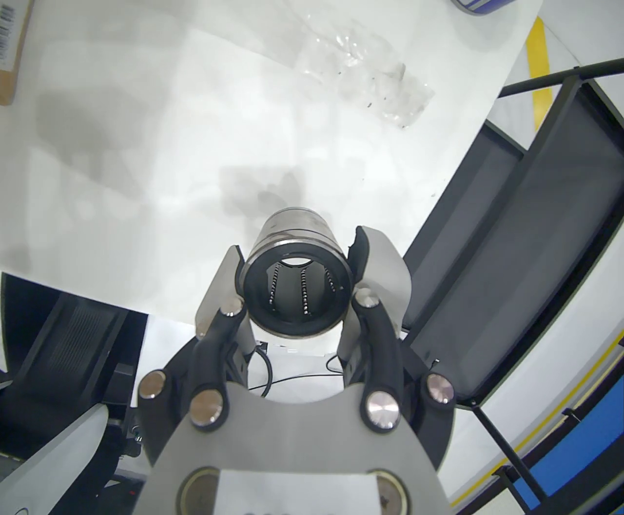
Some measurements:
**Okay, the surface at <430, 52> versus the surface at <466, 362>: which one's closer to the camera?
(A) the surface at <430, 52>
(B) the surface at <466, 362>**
(A) the surface at <430, 52>

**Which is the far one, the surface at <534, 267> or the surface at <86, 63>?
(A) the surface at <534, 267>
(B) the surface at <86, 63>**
(A) the surface at <534, 267>

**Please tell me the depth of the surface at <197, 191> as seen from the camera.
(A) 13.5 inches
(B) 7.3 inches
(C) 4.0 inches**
(B) 7.3 inches

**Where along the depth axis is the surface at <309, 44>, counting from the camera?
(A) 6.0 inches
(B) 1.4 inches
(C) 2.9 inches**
(A) 6.0 inches

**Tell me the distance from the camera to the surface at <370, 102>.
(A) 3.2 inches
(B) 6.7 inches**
(B) 6.7 inches

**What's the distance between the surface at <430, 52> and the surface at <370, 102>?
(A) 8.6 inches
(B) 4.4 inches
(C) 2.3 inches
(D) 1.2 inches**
(C) 2.3 inches

